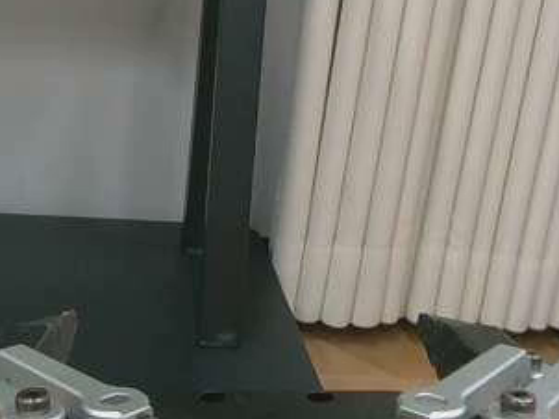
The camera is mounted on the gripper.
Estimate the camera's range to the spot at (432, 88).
0.818 m

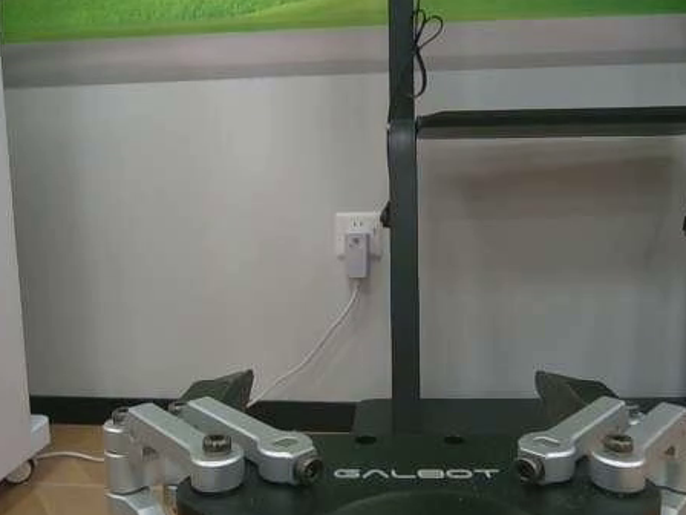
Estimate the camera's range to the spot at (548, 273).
1.110 m

